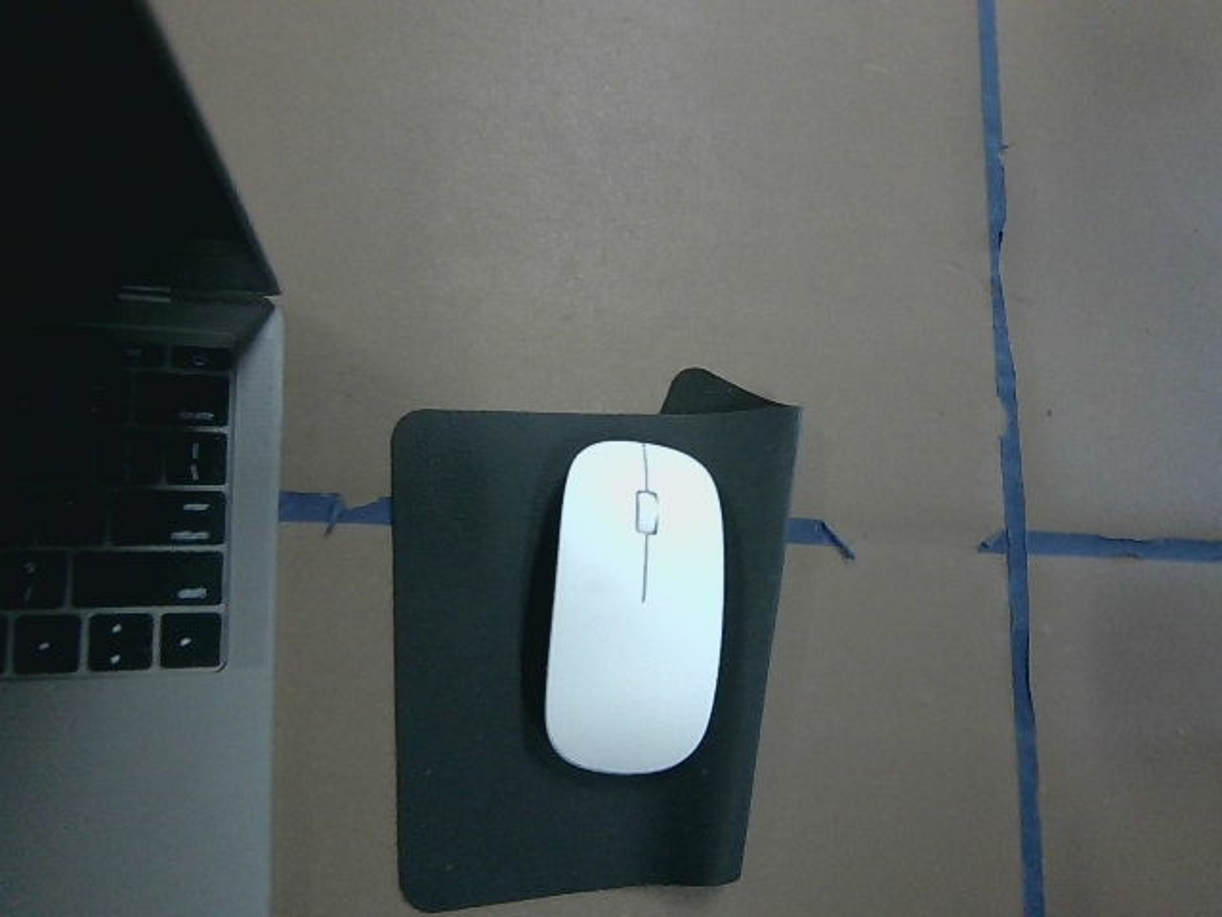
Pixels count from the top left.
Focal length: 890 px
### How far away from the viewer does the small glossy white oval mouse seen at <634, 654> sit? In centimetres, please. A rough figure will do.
29 cm

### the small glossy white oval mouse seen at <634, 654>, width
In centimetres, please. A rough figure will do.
6 cm

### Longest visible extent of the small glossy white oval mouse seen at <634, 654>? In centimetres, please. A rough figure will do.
11 cm

